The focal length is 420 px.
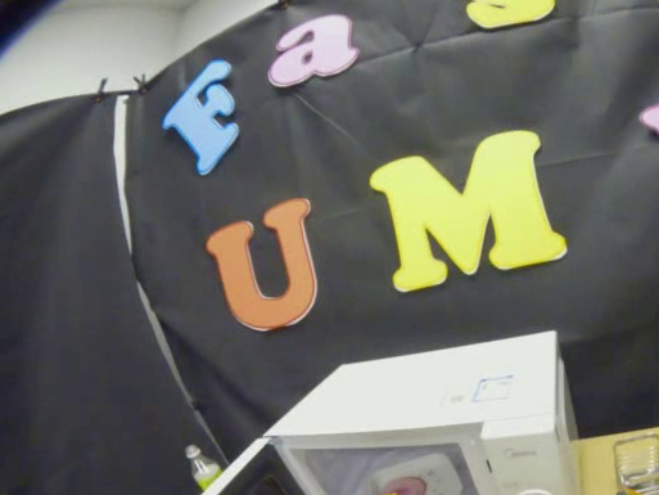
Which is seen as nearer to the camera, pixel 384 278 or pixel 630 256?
pixel 630 256

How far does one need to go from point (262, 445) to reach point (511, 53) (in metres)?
0.937

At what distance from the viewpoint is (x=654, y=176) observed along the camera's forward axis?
1.962 ft

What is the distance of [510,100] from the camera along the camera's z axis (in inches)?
29.83

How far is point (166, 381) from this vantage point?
1.096 meters

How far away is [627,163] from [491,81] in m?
0.344

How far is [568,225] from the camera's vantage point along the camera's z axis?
702mm

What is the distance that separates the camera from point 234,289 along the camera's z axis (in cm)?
106.9

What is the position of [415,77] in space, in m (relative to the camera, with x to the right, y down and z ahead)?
(0.147, -0.436, 0.850)

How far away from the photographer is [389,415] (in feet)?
1.545

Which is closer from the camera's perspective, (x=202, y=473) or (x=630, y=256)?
(x=630, y=256)

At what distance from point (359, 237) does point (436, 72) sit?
1.464 ft

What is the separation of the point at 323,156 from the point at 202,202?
38.4 cm

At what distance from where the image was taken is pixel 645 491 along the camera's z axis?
32.2cm

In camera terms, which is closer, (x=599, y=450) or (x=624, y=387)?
(x=599, y=450)

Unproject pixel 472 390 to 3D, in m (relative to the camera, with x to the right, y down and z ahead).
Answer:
(0.176, 0.206, 0.470)

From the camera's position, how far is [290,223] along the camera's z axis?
0.978 meters

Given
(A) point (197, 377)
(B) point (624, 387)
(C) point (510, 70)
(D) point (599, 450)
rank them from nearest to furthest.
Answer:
1. (D) point (599, 450)
2. (B) point (624, 387)
3. (C) point (510, 70)
4. (A) point (197, 377)

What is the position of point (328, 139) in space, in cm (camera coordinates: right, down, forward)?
(-2.2, -28.2, 94.1)

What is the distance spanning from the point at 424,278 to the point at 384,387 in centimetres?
32.9

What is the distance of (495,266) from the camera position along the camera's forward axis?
76.9cm

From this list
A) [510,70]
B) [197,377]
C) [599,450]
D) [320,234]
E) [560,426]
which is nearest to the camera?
[560,426]

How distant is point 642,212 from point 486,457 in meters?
0.598
